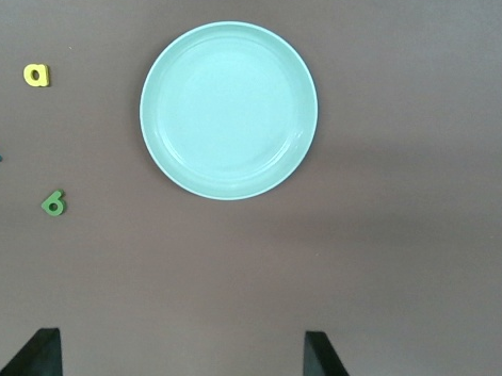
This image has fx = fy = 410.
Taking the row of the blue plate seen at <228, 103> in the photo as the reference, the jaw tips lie below it.
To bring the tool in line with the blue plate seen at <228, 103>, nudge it right.
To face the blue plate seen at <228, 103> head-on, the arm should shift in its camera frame up.
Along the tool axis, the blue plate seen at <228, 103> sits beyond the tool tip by 12.9 inches.
